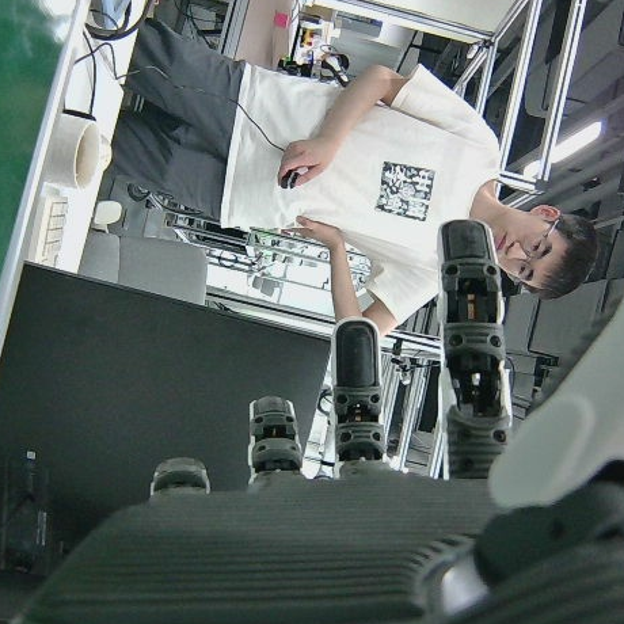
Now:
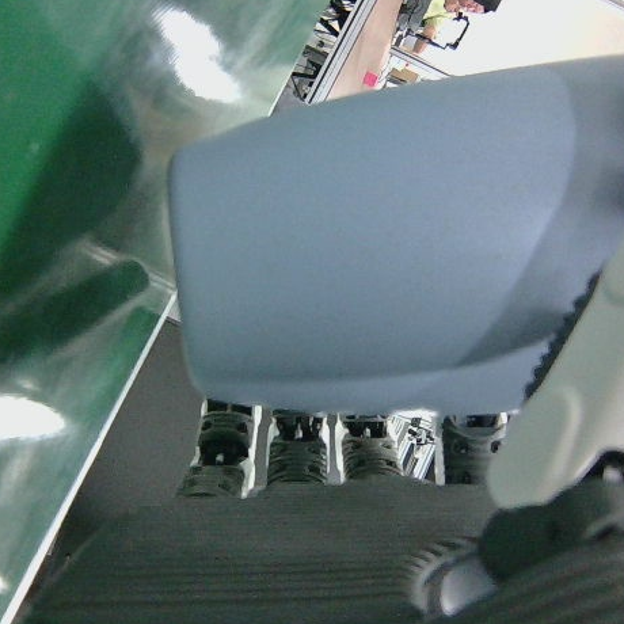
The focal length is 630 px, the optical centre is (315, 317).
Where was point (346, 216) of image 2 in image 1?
out of view
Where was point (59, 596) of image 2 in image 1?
on the gripper
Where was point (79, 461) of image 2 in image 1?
out of view
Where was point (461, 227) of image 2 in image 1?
out of view
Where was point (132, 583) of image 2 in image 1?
on the gripper
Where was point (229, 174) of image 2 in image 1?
out of view
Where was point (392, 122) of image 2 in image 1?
out of view
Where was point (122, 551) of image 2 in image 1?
on the gripper
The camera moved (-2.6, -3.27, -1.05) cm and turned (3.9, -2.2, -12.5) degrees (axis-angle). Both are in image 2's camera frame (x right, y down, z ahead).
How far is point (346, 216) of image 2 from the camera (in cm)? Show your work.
Match in image 1: out of view, so can't triangulate
Depth ≈ 10.2 cm
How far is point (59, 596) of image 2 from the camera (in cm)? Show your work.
Match in image 1: it moves with the camera, so can't triangulate
Depth ≈ 8.4 cm
